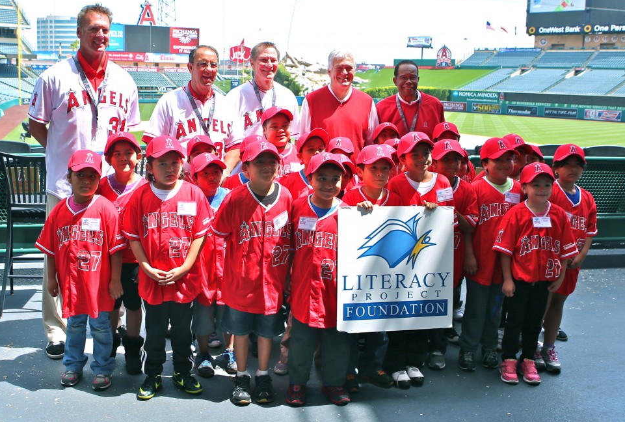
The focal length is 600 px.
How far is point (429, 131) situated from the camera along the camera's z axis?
18.1 feet

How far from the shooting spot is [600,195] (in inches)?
288

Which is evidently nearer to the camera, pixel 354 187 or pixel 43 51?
pixel 354 187

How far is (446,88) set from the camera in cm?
5205

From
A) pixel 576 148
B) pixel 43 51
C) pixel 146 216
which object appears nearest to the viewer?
pixel 146 216

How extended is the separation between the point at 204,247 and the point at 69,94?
4.90 ft

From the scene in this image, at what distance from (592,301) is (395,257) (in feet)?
9.81

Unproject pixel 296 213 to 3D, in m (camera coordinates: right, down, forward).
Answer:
(-0.10, 0.01, 3.77)

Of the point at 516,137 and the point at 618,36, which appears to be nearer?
the point at 516,137

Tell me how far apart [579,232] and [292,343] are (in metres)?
2.26

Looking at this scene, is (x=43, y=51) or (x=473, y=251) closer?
(x=473, y=251)

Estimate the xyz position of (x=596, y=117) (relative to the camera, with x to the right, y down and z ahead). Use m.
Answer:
(18.52, -6.08, 39.58)

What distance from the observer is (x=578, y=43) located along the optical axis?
55.0 meters

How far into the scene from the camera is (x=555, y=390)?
406 centimetres

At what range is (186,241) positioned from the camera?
3733 mm

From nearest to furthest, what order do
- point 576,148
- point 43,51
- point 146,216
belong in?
point 146,216, point 576,148, point 43,51

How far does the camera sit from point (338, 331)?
378cm

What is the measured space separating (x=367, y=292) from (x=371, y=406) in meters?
0.70

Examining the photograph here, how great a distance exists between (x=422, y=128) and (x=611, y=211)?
10.8 ft

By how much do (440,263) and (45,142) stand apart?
304 cm

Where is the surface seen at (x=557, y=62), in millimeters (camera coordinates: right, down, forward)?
(21686, -13182, 53779)

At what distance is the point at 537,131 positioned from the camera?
115 ft

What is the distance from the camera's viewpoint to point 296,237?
3751 millimetres
